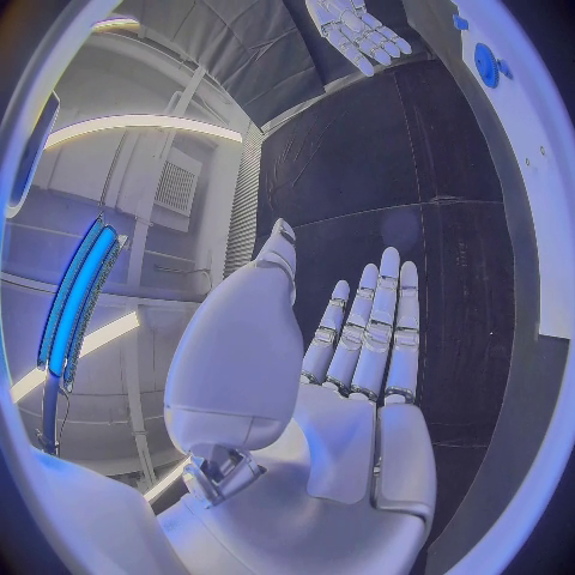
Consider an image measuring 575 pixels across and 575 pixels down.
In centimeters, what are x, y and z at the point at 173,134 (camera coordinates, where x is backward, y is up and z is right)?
(-128.3, 148.0, -139.4)

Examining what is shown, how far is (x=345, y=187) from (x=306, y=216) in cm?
26.2

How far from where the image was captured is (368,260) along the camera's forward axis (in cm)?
64.9

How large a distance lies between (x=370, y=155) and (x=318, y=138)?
1.273 ft

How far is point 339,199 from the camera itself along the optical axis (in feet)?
2.465

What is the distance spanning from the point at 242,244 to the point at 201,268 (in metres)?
0.790

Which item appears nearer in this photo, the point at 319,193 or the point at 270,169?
the point at 319,193

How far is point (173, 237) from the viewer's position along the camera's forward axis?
1.682 meters

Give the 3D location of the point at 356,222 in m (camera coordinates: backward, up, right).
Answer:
(-0.693, 0.253, 0.311)

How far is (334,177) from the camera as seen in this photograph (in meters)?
0.771

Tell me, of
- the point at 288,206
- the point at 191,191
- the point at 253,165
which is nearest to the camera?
the point at 288,206

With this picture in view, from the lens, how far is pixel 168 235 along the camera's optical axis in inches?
64.37

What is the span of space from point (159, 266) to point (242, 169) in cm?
136.3

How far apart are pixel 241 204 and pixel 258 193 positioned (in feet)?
1.040

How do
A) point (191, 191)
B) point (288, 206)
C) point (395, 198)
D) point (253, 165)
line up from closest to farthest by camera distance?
point (395, 198)
point (288, 206)
point (253, 165)
point (191, 191)

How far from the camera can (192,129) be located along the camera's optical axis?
108.3 cm

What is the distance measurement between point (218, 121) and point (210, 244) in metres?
1.617

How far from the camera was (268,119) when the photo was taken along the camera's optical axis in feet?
3.394

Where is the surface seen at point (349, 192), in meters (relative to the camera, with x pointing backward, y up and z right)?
(-0.717, 0.389, 0.295)

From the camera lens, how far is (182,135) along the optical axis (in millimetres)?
1466

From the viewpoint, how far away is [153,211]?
4.622ft

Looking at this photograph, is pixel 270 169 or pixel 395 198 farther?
pixel 270 169

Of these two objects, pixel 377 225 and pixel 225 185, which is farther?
pixel 225 185
